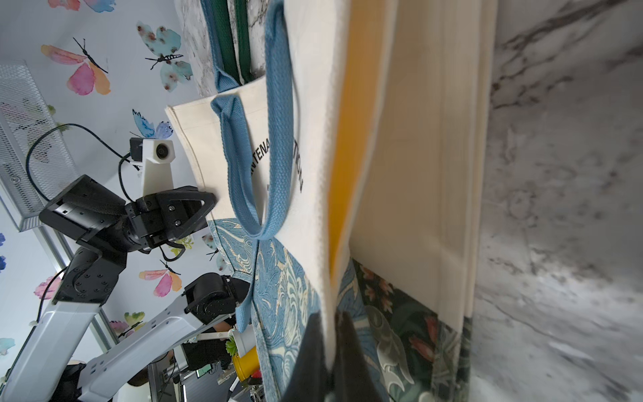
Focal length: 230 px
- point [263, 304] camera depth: 27 centimeters
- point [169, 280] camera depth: 71 centimeters
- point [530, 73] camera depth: 8 centimeters
